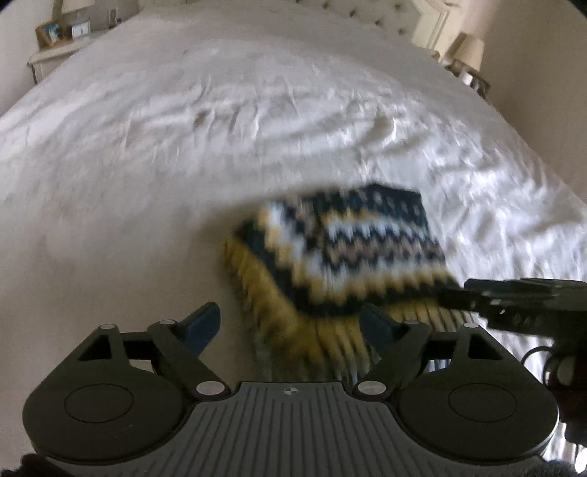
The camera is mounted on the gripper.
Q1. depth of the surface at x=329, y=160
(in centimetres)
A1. 35.7 cm, roughly.

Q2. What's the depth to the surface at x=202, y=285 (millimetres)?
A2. Somewhere near 212 mm.

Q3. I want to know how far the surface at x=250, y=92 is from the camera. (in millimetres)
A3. It's 430 mm away.

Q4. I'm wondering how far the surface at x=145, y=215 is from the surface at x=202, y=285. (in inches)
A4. Estimated: 3.7 in.

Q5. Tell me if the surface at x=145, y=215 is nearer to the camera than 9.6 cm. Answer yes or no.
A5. no

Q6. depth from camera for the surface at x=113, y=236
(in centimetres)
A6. The depth is 21.4 cm.

